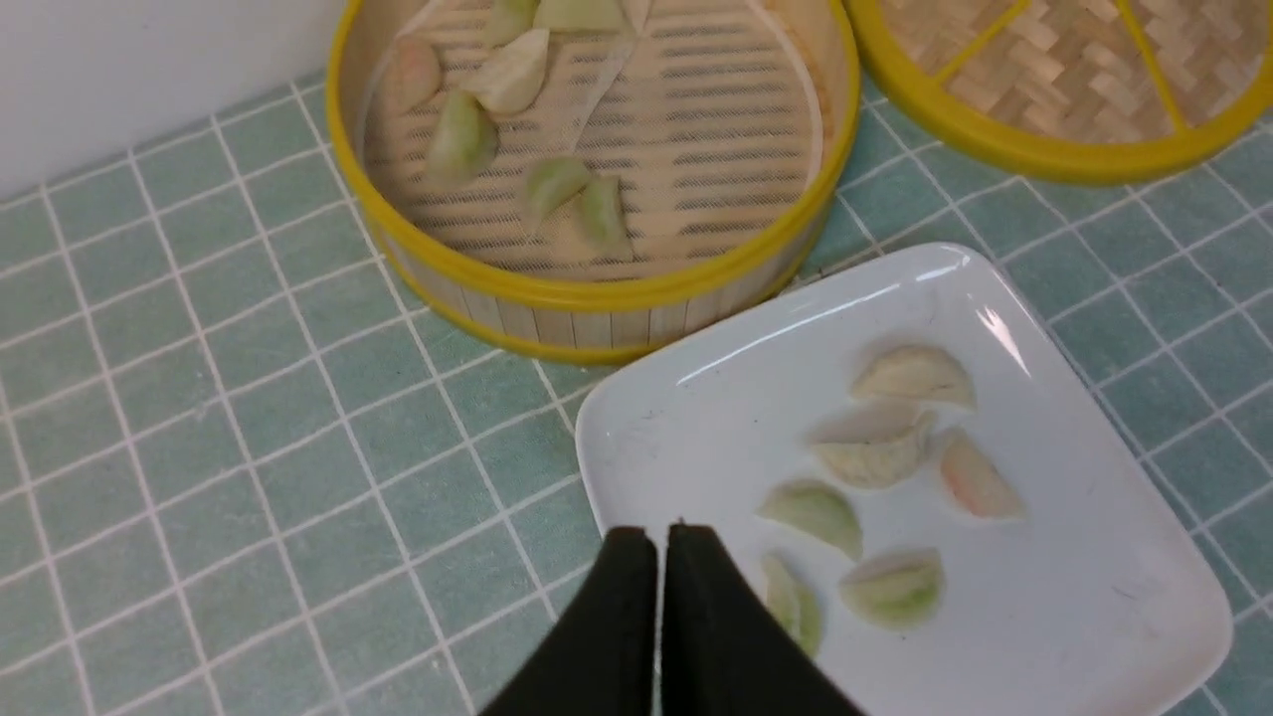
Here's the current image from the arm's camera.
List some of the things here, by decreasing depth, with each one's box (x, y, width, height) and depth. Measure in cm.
- woven bamboo steamer lid: [846, 0, 427, 184]; 49.8 cm
- bamboo steamer basket: [326, 0, 534, 363]; 48.0 cm
- dumpling: [388, 33, 55, 80]; 46.7 cm
- dumpling: [463, 30, 87, 84]; 46.0 cm
- dumpling: [426, 90, 72, 98]; 44.8 cm
- dumpling: [522, 156, 71, 73]; 44.1 cm
- dumpling: [577, 176, 57, 85]; 44.1 cm
- dumpling: [850, 346, 127, 65]; 43.7 cm
- dumpling: [940, 428, 85, 91]; 42.6 cm
- dumpling: [757, 480, 106, 80]; 41.5 cm
- dumpling: [813, 413, 123, 77]; 41.1 cm
- white tray: [577, 245, 655, 471]; 40.6 cm
- dumpling: [839, 549, 107, 82]; 40.3 cm

